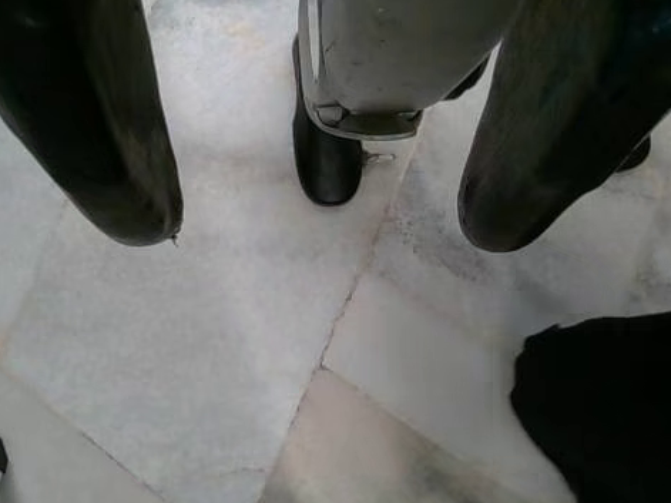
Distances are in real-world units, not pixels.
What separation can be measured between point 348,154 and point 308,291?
14.8cm

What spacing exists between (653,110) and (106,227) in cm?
7.6

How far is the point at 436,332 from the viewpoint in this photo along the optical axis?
0.61 m

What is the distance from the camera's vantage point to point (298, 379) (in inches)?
23.53

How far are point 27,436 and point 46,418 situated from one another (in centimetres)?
2.8

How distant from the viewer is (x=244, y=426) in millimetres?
592

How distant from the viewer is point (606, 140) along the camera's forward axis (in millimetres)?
69

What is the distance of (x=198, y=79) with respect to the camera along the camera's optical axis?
0.60 m

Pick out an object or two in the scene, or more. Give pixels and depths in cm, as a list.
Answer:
- marble floor (267, 396): 59.5 cm

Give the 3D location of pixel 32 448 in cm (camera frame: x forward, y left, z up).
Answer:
(57.7, 32.2, -20.9)

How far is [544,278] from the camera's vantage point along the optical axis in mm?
618

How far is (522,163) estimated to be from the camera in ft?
0.26

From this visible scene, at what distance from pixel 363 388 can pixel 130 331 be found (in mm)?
255

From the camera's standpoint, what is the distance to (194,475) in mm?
586

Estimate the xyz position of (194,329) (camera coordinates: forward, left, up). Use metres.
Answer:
(0.594, 0.150, -0.084)
